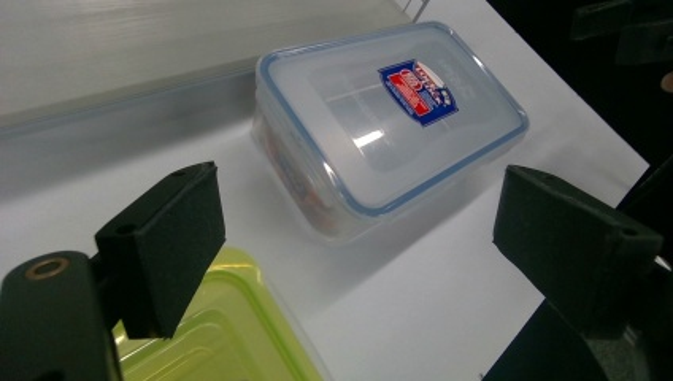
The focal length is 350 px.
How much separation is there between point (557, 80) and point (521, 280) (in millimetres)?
338

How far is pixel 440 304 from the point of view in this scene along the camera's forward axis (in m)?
0.250

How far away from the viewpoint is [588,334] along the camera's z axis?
0.242 ft

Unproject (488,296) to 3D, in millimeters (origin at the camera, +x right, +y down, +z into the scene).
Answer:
(118, 82, 267)

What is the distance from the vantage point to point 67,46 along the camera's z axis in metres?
0.223

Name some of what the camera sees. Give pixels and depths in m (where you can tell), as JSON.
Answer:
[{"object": "green box", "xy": [215, 340], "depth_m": 0.148}, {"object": "clear box", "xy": [389, 119]}]

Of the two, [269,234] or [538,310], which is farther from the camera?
[538,310]

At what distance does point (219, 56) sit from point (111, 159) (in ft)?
0.364

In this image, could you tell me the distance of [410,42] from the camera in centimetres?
26.4

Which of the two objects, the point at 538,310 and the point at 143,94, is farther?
the point at 538,310

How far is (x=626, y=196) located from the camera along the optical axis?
399mm

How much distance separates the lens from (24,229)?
181 mm

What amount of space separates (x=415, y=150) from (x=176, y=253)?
16.2 cm

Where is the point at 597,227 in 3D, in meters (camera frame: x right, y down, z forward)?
(0.054, 0.008, 0.071)

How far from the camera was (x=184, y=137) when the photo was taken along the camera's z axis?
0.239 meters

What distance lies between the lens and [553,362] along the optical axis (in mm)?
260

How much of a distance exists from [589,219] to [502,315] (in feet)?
0.734

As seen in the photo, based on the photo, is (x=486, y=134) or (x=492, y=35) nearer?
(x=486, y=134)
